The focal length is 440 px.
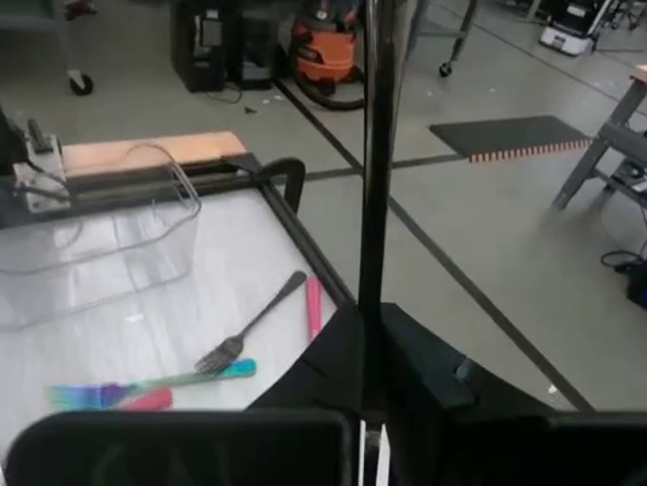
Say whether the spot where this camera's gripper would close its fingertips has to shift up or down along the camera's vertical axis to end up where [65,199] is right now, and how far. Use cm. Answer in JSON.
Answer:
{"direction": "up", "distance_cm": 8.0}

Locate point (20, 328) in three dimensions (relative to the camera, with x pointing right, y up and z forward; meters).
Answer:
(-0.330, -0.093, 0.469)

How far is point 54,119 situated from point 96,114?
207mm

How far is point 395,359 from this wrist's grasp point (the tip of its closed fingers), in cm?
2.9

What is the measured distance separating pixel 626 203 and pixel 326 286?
2973 millimetres

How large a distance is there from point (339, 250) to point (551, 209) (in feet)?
4.766

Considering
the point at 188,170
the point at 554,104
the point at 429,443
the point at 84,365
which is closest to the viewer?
the point at 429,443

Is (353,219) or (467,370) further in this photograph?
(353,219)

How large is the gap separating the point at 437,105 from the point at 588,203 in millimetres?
1297

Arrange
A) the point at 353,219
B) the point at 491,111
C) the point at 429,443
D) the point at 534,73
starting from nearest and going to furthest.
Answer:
1. the point at 429,443
2. the point at 353,219
3. the point at 491,111
4. the point at 534,73

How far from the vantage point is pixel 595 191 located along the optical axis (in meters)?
2.857

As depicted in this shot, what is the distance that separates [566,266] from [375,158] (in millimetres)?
2440

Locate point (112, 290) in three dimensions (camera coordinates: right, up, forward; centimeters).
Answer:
(-25.8, -5.9, 52.8)

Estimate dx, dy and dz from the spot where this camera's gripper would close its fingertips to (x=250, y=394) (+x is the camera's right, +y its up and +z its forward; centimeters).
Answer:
(-8.9, -14.4, 35.7)

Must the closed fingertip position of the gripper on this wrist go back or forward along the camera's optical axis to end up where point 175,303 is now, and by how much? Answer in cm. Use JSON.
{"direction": "forward", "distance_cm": 42.6}

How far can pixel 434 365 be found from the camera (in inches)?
2.80

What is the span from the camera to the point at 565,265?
2.205m

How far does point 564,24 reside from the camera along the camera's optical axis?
4.779 m

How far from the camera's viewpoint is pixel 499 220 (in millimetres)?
2389

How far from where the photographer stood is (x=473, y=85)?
12.632ft

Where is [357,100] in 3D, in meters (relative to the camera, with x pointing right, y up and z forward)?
(0.244, 1.012, 3.107)

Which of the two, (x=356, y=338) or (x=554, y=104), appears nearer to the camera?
(x=356, y=338)

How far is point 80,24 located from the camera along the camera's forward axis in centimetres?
322.2

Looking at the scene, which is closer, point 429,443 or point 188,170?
point 429,443

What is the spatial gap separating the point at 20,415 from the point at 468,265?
75.37 inches

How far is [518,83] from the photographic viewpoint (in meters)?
4.142

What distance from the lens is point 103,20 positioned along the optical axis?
337.2cm
